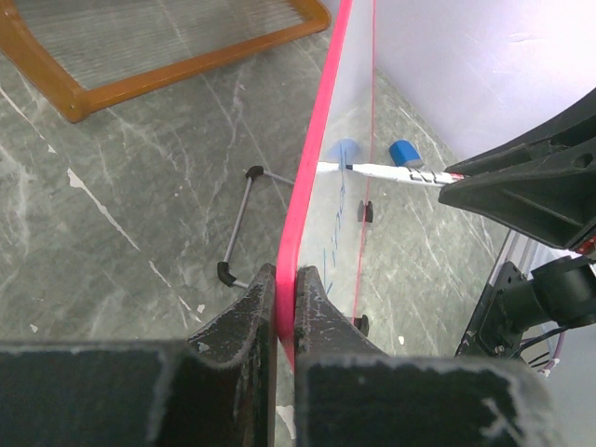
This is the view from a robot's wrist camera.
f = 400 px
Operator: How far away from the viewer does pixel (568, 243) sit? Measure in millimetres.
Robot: about 235 mm
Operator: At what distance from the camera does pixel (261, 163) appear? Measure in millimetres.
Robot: about 498 mm
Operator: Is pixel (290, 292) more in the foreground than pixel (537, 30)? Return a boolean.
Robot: true
